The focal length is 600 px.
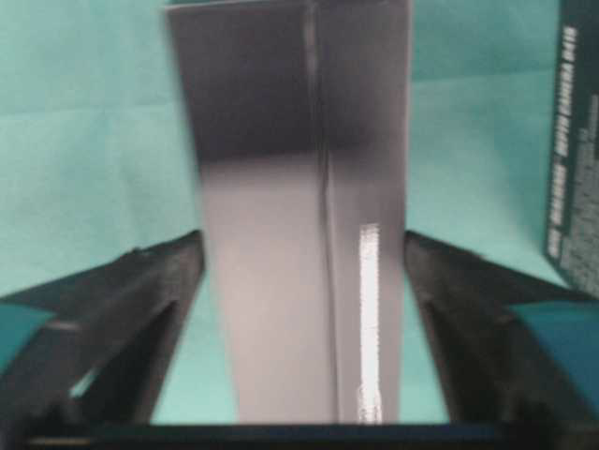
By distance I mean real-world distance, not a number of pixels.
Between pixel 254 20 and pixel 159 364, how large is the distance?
3.15 inches

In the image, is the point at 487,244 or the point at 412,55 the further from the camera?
the point at 487,244

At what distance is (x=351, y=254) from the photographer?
0.153 meters

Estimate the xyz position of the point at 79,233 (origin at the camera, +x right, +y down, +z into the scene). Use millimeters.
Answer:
(-89, 6, 252)

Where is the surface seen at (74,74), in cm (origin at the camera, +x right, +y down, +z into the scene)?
(-8.0, -5.4, 22.1)

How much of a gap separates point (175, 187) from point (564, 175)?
16.2 centimetres

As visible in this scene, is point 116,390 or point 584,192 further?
point 584,192

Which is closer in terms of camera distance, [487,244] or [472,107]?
[472,107]

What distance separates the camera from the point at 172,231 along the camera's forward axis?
25.6cm

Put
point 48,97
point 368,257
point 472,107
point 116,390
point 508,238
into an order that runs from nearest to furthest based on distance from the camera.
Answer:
point 116,390
point 368,257
point 48,97
point 472,107
point 508,238

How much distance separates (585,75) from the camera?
0.219 metres

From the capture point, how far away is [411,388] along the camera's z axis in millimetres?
314

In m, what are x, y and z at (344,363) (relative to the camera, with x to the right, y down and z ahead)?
(0.016, 0.040, 0.169)

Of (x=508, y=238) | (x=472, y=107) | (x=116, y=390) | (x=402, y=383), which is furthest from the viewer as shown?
(x=402, y=383)

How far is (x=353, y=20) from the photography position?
12.8 cm

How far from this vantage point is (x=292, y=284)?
156 millimetres

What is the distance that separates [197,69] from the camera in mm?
131

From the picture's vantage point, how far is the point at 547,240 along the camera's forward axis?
274 mm

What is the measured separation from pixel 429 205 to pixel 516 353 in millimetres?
172

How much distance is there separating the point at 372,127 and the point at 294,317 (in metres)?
0.056

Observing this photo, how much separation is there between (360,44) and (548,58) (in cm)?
14.1

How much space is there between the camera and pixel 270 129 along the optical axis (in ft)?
0.451

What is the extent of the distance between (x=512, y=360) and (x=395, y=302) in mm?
64
